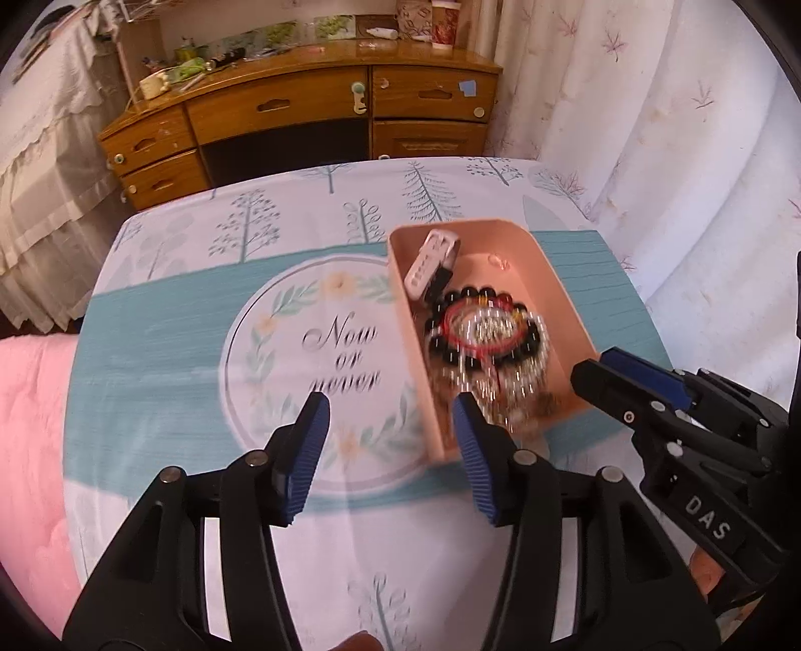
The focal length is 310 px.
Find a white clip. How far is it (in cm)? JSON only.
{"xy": [440, 247], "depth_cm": 21.8}
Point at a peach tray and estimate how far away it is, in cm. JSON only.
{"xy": [529, 276], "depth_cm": 25.9}
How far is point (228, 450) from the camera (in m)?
0.188
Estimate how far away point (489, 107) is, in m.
0.684
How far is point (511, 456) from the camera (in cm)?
7.7
